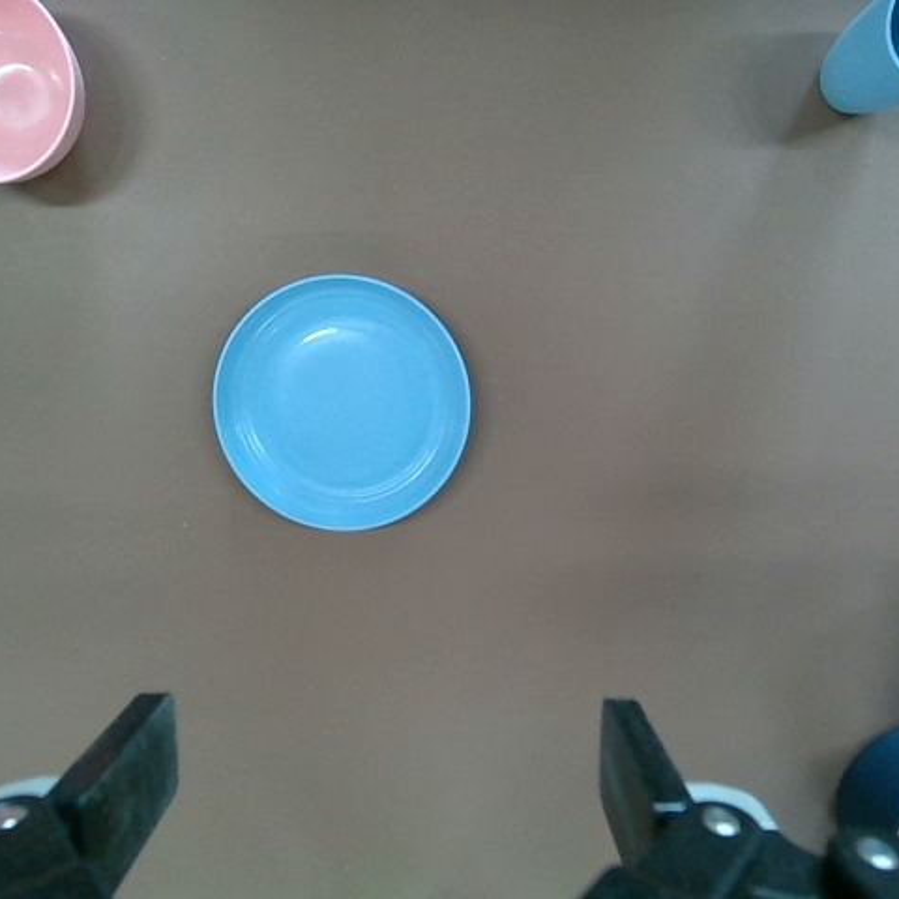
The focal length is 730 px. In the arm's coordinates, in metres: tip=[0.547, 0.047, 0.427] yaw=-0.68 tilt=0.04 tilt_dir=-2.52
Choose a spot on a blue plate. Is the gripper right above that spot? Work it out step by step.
Blue plate: at (339, 383)
Where the gripper would land: (429, 447)
Offset right in the picture ≈ -0.071 m
Offset up in the picture ≈ 0.052 m
Picture right, in the arm's axes = (cos(yaw), sin(yaw)) = (cos(-0.68), sin(-0.68)) = (0.778, -0.629)
Picture up, in the arm's axes = (-sin(yaw), cos(yaw)) = (0.629, 0.778)
Move = offset right * picture right + offset up * picture up = -0.071 * (0.778, -0.629) + 0.052 * (0.629, 0.778) = (-0.023, 0.085) m
New position = tip + move = (0.547, 0.047) + (-0.023, 0.085) = (0.524, 0.132) m
Length of the move = sqrt((-0.023)^2 + 0.085^2) = 0.088 m
Lined up (within 0.02 m)? 0.088 >= 0.02, so no
